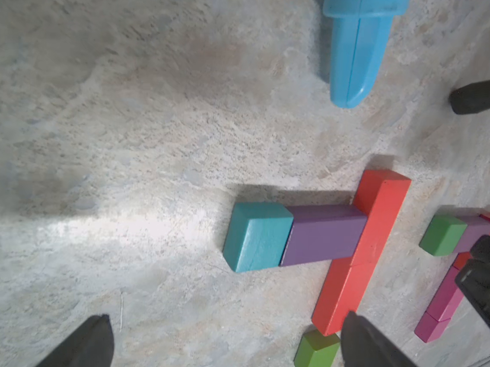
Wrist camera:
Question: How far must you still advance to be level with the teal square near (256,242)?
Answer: 48 mm

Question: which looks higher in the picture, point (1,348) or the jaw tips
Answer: the jaw tips

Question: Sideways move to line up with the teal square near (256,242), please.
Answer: 13 mm to the right

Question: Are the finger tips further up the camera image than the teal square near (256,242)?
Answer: no

